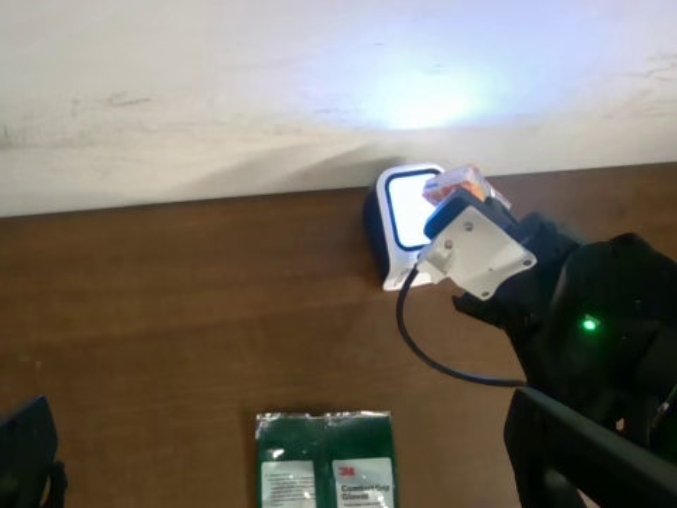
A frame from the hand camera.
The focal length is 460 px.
### do i go right to grab the green packet at [327, 467]?
Yes.

